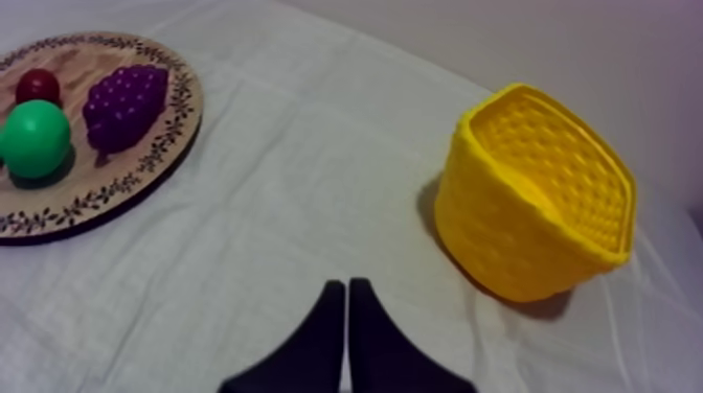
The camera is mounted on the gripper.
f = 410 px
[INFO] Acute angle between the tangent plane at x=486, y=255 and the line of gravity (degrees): 5 degrees
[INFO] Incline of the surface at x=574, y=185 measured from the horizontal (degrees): 80 degrees
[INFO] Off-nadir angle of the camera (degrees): 45 degrees
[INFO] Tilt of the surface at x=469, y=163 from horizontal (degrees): 81 degrees
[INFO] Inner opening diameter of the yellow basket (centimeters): 21 centimetres
